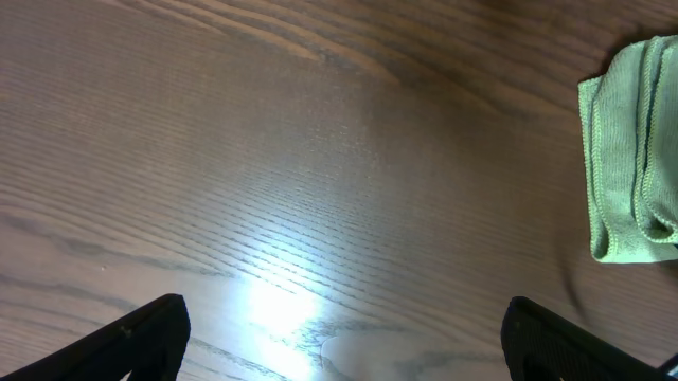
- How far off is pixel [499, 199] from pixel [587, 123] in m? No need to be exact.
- Approximately 0.08 m.
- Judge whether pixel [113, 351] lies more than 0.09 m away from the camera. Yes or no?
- No.
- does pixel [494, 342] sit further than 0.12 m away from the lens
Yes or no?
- Yes.
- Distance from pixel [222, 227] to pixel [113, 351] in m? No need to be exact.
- Approximately 0.21 m.
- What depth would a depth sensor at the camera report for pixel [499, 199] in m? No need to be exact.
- Approximately 0.26 m.
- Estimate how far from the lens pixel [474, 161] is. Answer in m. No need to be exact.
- Approximately 0.26 m.
